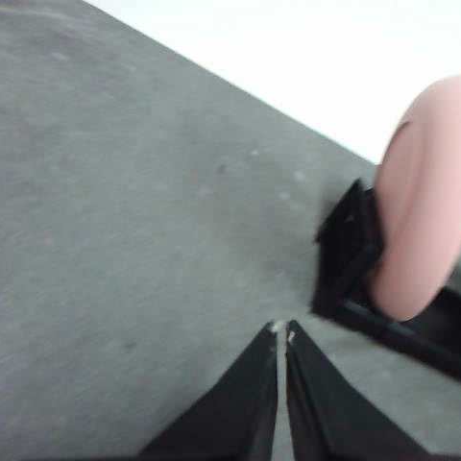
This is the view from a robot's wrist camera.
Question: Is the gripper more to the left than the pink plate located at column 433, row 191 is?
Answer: Yes.

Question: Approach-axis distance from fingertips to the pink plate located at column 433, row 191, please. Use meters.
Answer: 0.168

